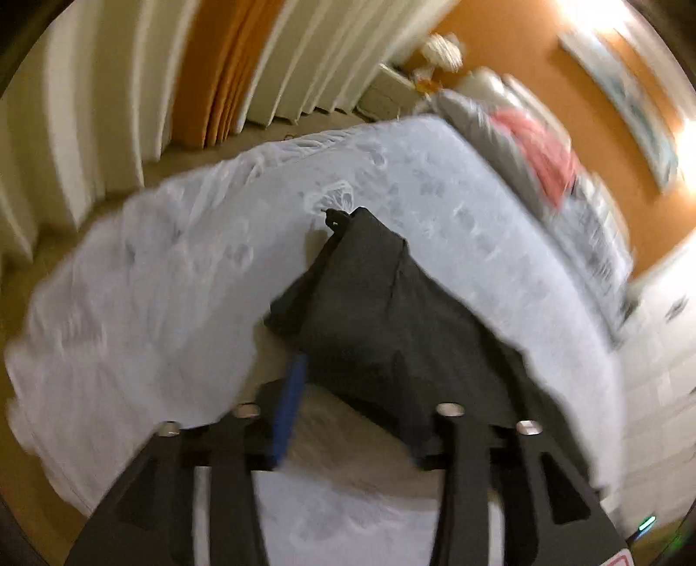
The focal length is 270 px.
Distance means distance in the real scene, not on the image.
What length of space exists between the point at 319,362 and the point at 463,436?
0.378 ft

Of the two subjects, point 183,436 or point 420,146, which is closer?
point 183,436

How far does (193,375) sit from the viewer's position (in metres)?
0.148

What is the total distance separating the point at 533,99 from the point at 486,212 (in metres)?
1.456

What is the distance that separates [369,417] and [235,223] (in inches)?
7.86

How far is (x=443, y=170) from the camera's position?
21.11 inches

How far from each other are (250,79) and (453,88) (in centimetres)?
131.3

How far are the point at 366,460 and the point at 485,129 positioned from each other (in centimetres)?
116.6

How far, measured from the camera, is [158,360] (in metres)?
0.140

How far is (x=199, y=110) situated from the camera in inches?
24.67

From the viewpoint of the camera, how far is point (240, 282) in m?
0.196

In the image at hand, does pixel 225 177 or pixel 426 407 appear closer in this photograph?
pixel 426 407

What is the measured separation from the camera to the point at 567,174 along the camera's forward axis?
2.865ft

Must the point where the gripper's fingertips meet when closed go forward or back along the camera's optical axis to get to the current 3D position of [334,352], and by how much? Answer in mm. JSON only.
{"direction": "forward", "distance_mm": 33}

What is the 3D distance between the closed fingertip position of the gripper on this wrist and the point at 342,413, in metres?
0.077

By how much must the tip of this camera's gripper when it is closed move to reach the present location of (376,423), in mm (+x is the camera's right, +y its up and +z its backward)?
(21, -66, -59)

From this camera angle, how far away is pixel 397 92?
4.368 ft

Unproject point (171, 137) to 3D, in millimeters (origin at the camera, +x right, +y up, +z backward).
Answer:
(-637, 555, -692)

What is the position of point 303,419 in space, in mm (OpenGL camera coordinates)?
(-31, -87, -170)

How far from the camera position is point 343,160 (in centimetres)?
35.5

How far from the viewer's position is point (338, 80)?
3.726 ft

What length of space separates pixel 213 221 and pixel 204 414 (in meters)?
0.165

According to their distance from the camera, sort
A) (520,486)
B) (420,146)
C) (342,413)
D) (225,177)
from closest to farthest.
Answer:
(520,486) → (342,413) → (225,177) → (420,146)

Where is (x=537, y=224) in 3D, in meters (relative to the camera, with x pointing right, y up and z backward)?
(0.763, 0.274, -0.878)

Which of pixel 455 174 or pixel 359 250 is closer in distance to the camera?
pixel 359 250

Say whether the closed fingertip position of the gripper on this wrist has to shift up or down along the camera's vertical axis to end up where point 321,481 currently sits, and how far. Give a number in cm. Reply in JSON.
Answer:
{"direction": "down", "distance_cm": 9.5}

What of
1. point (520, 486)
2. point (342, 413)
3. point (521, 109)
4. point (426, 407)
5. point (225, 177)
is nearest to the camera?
point (520, 486)
